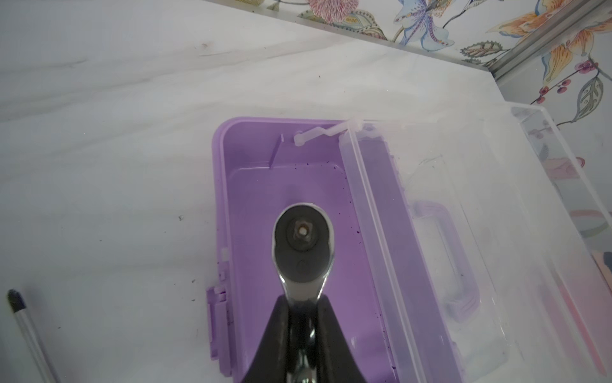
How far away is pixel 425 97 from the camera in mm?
376

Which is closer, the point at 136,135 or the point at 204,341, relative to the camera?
the point at 204,341

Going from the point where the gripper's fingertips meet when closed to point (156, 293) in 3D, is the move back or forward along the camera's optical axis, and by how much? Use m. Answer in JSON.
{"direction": "forward", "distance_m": 0.077}

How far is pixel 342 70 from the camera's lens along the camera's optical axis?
331 millimetres

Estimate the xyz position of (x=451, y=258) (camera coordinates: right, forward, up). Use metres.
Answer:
(0.189, 0.274, -0.086)

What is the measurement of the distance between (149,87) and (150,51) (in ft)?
0.15

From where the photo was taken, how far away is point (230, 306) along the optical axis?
123 mm

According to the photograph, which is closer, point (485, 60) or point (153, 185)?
point (153, 185)

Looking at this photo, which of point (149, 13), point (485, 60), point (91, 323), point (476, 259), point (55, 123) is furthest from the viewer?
point (485, 60)

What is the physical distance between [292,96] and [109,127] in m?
0.20

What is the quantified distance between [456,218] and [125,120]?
0.41 m

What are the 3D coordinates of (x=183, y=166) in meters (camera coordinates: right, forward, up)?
(-0.117, 0.210, 0.018)

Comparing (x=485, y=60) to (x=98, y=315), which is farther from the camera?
(x=485, y=60)

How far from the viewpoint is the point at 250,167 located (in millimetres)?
229

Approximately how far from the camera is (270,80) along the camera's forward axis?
0.28 m

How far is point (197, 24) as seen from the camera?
0.28m

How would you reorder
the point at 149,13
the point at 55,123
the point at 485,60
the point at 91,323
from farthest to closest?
1. the point at 485,60
2. the point at 149,13
3. the point at 55,123
4. the point at 91,323

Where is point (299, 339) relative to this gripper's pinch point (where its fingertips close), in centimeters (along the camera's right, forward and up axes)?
(0.0, -1.3, -0.3)

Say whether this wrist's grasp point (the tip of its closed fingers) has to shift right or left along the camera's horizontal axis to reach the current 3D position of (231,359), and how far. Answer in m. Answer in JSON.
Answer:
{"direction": "left", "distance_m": 0.038}

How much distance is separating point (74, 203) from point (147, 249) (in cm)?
6.6

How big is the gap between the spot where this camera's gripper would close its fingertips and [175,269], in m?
0.14

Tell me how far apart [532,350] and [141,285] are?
1.439ft

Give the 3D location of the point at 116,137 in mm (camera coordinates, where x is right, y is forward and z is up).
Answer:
(-174, 200, 43)

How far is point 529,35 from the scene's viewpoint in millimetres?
465

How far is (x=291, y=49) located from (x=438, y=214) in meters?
0.30

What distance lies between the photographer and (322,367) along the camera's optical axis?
0.07 meters

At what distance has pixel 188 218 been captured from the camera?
0.20 metres
